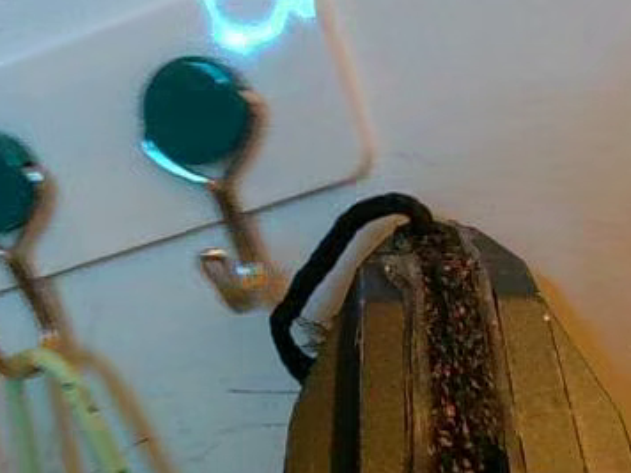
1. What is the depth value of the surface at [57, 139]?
The camera is 5.0 in from the surface at [57, 139].
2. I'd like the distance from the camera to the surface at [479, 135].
It's roughly 4.5 in from the lens.
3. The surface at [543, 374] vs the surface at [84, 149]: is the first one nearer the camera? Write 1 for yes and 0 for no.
1
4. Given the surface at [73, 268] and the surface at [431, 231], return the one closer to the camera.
The surface at [431, 231] is closest.
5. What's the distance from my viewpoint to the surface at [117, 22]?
Maybe 4.8 in.
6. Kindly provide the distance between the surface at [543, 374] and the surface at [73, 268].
They're about 3.5 in apart.
